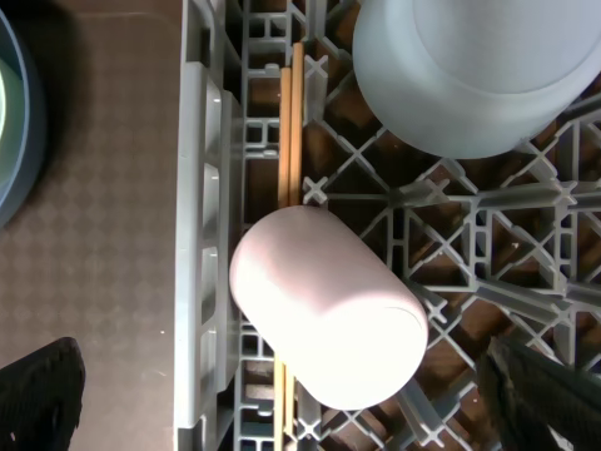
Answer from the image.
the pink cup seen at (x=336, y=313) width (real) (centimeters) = 6.0
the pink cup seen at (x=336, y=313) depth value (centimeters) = 15.9
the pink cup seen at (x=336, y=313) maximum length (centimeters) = 10.0
